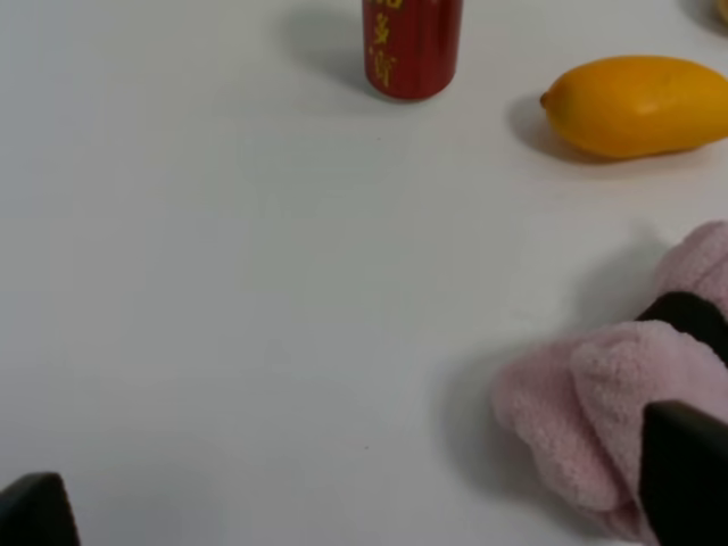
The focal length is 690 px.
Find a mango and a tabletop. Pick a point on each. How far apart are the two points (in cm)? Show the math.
Mango: at (637, 105), depth ≈ 38.3 cm
Tabletop: at (226, 284), depth ≈ 38.8 cm
Difference across the image ≈ 24.7 cm
Depth difference = 38.8 − 38.3 = 0.5 cm
Straight-line distance = √(difference across the image² + depth difference²) = √(24.7² + 0.5²) = 24.7 cm
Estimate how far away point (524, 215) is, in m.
0.41
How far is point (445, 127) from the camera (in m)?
0.46
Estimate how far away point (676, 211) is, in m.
0.40
